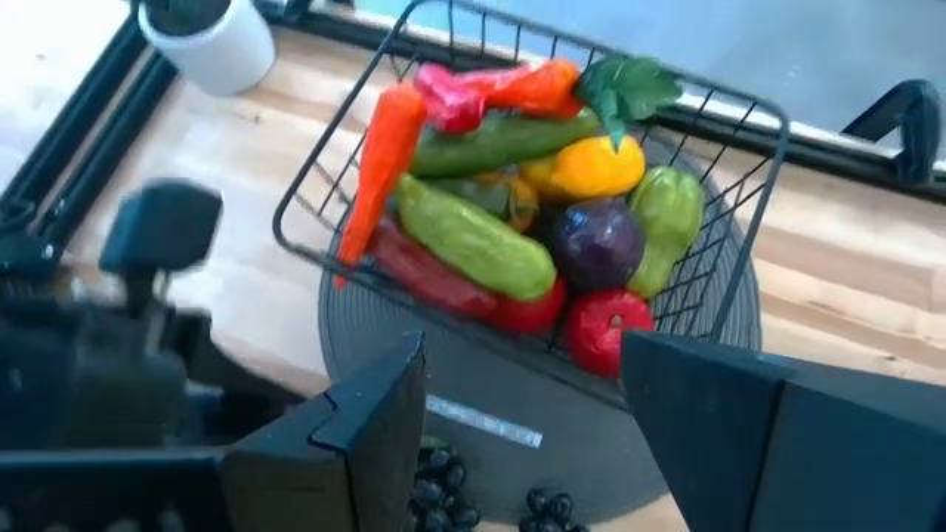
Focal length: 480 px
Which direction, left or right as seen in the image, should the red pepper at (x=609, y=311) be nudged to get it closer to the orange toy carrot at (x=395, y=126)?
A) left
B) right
A
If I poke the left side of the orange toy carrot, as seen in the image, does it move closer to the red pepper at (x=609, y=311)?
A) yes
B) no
A
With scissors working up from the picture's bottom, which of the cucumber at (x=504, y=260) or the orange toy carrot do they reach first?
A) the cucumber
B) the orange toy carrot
A
